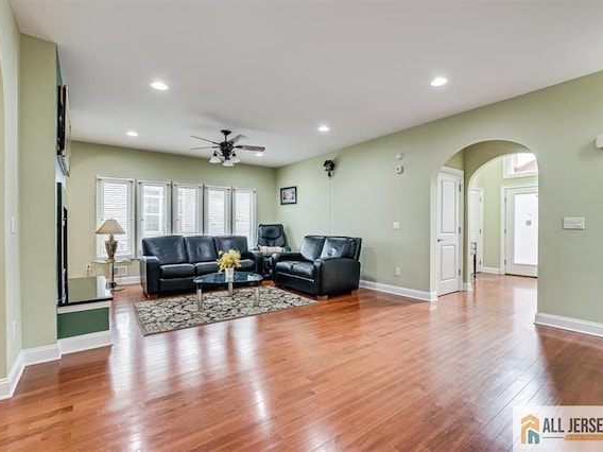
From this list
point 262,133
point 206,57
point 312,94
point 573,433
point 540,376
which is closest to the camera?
point 573,433

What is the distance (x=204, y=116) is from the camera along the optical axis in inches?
175

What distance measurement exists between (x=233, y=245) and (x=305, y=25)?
4.76 meters

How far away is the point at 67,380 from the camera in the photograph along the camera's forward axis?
2.38 m

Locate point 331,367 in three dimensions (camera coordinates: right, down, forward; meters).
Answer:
(0.25, 1.17, 2.53)

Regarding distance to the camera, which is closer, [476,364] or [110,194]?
[476,364]

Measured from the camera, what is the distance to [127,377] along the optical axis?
2.42 meters

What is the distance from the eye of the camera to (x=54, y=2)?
2209mm

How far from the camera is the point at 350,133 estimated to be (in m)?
5.25

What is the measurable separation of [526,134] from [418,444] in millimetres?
3650

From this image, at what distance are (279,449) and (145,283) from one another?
163 inches

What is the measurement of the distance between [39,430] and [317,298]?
352 cm

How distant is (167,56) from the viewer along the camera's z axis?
2872 mm

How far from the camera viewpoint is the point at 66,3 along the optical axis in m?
2.22

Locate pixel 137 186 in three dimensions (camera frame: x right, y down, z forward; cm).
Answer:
(-336, -82, 640)

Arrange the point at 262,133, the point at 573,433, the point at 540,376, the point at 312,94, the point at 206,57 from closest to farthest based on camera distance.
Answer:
the point at 573,433, the point at 540,376, the point at 206,57, the point at 312,94, the point at 262,133

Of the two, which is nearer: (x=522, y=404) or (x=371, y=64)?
(x=522, y=404)

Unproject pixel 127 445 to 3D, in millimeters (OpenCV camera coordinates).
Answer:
(-920, 1165, 1656)

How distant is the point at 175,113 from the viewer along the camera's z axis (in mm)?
4315

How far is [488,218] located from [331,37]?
266 inches

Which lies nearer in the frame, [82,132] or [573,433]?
[573,433]

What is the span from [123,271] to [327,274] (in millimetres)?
4187

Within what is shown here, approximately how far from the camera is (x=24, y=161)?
8.41 feet
